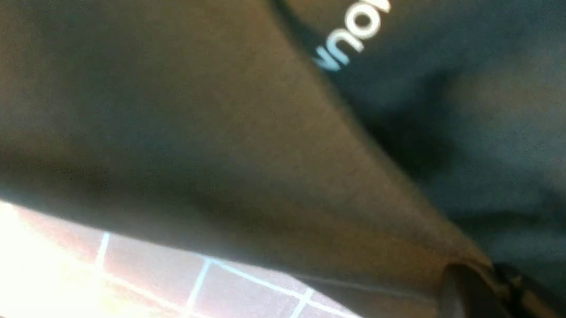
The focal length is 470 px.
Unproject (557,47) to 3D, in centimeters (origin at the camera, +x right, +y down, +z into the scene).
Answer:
(7.6, -3.1, 13.0)

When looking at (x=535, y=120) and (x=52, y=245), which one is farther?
(x=52, y=245)

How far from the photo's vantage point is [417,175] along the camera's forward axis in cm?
15.6

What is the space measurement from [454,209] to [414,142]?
2.9cm

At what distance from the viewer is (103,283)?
8.90 inches

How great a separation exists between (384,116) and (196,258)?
0.107m

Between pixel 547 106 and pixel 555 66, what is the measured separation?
0.039ft

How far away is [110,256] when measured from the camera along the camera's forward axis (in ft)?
0.712

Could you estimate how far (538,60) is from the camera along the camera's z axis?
0.434 ft

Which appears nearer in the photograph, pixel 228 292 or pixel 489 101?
pixel 489 101

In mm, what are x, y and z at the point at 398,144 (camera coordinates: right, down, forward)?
(38, -5, 153)

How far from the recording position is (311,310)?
0.679 feet

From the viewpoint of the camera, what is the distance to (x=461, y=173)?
15.2 cm

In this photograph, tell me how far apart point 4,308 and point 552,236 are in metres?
0.257

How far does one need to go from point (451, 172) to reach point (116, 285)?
16.1 centimetres

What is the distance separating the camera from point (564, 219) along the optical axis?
0.152m

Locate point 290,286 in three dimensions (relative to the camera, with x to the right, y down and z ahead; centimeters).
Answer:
(0.3, 5.5, 20.3)

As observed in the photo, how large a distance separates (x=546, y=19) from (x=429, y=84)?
0.112 ft

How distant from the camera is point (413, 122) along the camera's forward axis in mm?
148

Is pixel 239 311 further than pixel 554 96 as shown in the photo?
Yes

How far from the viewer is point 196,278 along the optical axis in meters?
0.212
